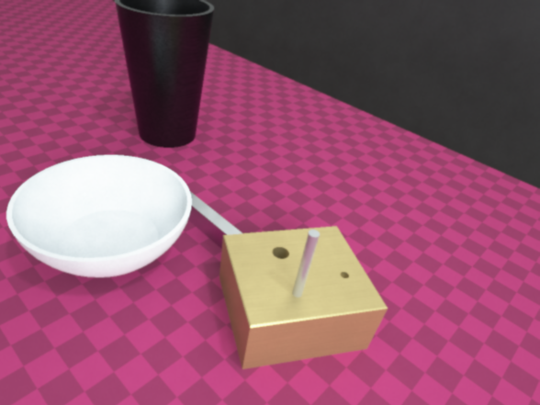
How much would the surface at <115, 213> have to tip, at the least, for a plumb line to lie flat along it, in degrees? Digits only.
88
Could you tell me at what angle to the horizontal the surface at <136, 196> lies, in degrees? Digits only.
51
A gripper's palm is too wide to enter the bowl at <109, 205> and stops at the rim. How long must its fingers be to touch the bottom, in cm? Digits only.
2.8
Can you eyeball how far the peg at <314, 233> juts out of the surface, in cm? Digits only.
3.7
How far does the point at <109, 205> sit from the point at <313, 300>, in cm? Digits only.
14.5
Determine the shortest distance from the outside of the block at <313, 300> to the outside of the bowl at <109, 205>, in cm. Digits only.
2.1
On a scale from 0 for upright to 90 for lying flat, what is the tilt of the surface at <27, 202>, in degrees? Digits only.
20
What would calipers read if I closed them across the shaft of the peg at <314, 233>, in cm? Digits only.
0.5
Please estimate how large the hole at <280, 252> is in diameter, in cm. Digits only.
0.9
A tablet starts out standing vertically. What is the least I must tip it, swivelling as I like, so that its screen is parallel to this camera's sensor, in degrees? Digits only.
36
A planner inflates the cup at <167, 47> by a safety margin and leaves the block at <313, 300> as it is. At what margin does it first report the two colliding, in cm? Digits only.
14.5
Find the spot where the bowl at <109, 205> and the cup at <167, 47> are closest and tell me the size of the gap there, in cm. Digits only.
7.5
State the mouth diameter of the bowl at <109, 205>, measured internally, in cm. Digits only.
8.8
